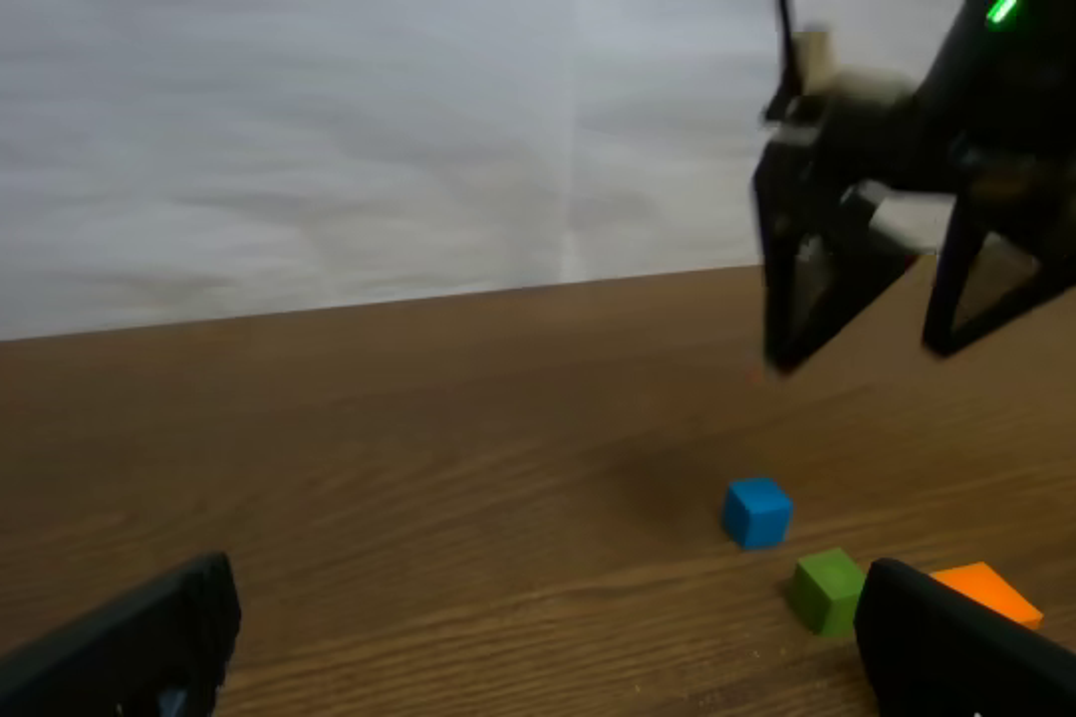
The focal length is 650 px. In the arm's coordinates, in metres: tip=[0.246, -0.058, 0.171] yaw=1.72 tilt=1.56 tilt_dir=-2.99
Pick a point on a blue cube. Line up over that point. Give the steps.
Blue cube: pixel (758, 508)
Going straight down, the gripper lands: below the picture
Gap right in the picture ≈ 0.108 m
Gap up in the picture ≈ 0.210 m
Picture right, in the arm's axes = (cos(yaw), sin(yaw)) = (cos(1.72), sin(1.72)) = (-0.149, 0.989)
Picture up, in the arm's axes = (-sin(yaw), cos(yaw)) = (-0.989, -0.149)
Move = gap right × picture right + gap up × picture up = 0.108 × (-0.149, 0.989) + 0.210 × (-0.989, -0.149) = (-0.224, 0.076) m
New position = tip + move = (0.246, -0.058) + (-0.224, 0.076) = (0.022, 0.018) m
Distance to move = √((-0.224)² + 0.076²) = 0.237 m
Lined up to begin with (within 0.02 m)? 0.237 ≥ 0.02, so no
